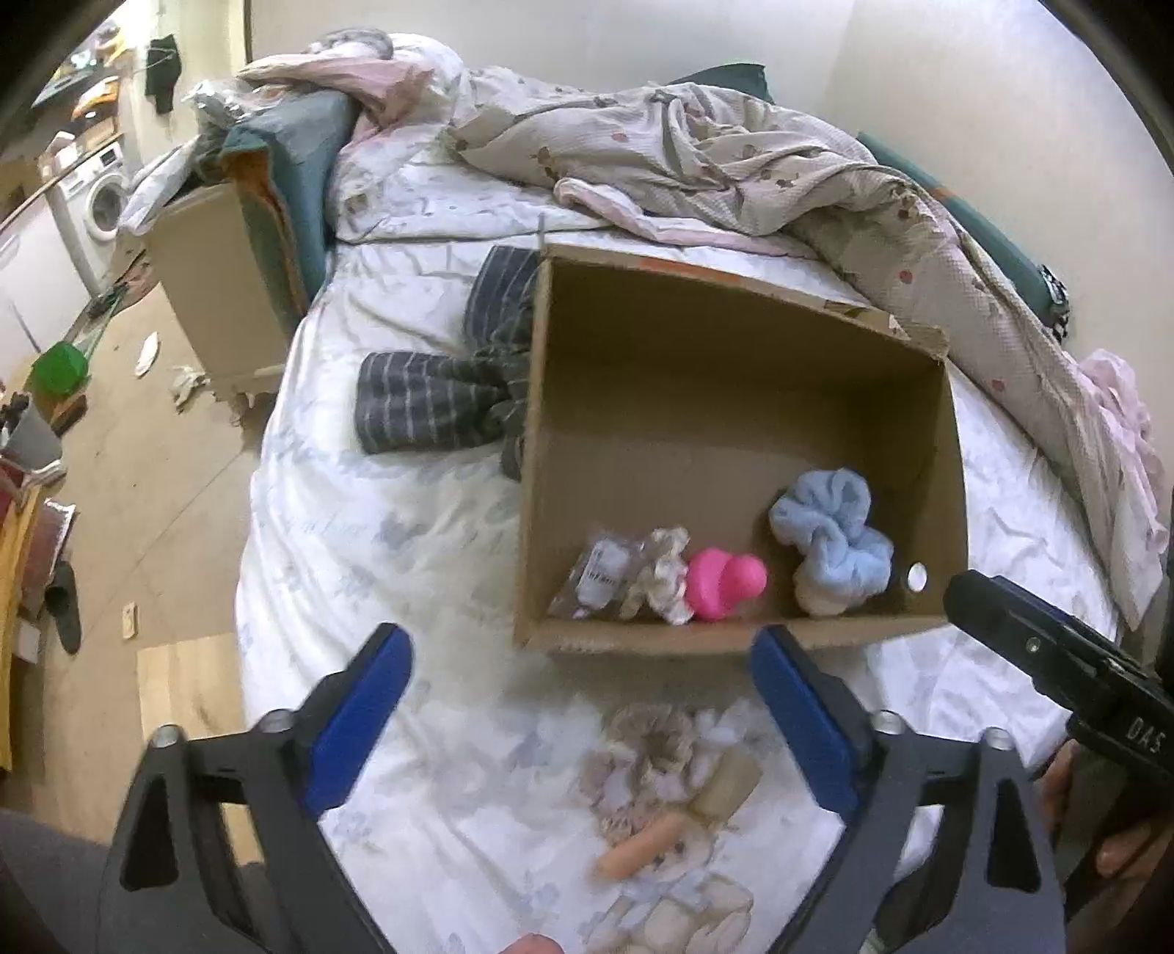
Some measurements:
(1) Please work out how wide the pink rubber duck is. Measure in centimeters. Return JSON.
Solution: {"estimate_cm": 5.0}
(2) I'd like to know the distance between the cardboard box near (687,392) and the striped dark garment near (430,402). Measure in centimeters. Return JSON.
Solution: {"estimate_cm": 18.7}
